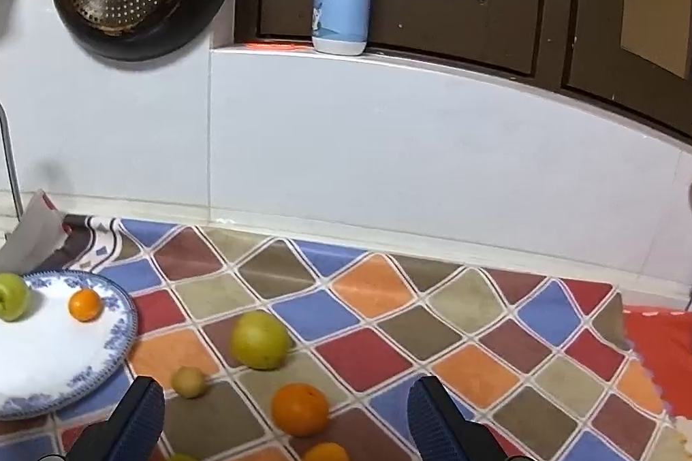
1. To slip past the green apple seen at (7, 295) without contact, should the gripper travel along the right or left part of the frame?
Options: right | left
right
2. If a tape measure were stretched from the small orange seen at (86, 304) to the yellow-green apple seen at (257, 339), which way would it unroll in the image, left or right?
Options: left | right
right
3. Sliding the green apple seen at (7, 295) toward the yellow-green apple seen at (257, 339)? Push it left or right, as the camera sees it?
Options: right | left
right
